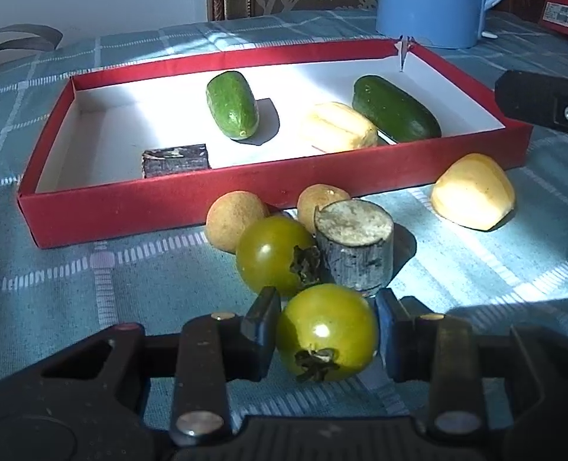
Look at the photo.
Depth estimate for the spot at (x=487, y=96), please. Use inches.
11.5 inches
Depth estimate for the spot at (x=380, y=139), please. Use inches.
11.7 inches
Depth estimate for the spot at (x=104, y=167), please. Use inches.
10.6 inches
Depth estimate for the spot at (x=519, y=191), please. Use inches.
9.9 inches
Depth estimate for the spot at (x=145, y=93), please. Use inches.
13.6 inches
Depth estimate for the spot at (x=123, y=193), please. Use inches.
7.8 inches
